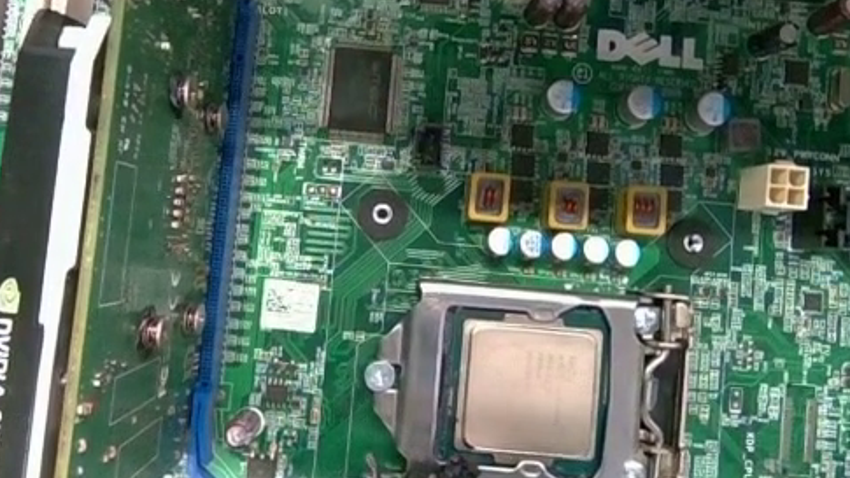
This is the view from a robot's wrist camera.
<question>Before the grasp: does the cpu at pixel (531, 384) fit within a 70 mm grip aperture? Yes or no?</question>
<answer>yes</answer>
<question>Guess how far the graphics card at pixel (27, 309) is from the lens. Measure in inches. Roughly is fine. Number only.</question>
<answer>4</answer>
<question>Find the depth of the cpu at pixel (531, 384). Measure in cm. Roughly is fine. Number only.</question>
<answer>16</answer>
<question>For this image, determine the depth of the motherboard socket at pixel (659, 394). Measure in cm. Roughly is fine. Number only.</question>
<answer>16</answer>
